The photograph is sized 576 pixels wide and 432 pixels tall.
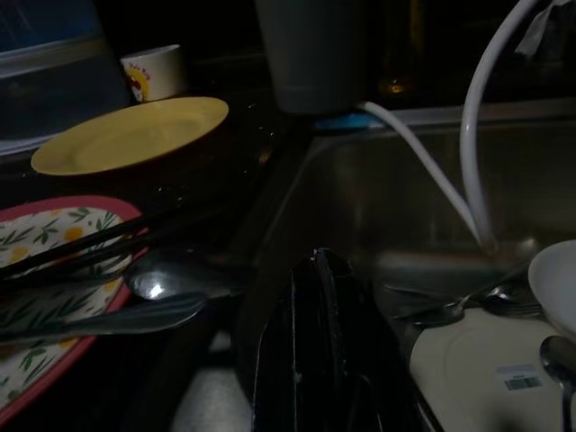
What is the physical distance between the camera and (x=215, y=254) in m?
0.212

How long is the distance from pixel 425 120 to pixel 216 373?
13.60 inches

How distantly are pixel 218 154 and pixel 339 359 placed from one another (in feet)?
1.085

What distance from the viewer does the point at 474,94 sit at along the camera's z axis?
10.48 inches

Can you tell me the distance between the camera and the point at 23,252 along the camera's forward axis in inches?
10.02

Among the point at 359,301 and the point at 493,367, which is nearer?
the point at 359,301

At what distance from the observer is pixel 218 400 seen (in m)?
0.184

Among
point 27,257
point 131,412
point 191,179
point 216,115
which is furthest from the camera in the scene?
point 216,115

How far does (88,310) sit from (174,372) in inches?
2.13

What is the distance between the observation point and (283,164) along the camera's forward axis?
1.211 ft

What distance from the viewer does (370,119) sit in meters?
0.423

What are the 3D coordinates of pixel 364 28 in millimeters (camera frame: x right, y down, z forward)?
(79, -193, 382)

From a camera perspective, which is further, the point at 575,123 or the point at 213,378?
the point at 575,123

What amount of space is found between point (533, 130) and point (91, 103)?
0.554 m

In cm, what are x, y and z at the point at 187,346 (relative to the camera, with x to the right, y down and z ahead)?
(-5.5, 7.3, 19.4)

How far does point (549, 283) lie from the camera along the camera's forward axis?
384mm

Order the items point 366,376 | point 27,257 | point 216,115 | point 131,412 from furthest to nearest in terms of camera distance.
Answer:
point 216,115 → point 27,257 → point 131,412 → point 366,376

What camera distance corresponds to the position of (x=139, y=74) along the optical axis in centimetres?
54.0

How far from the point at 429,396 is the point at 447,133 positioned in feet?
0.880

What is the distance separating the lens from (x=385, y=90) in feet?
1.372

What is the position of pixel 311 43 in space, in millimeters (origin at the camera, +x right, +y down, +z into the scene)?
(23, -169, 365)

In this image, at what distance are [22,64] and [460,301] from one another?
2.023 ft

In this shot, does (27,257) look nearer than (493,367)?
Yes
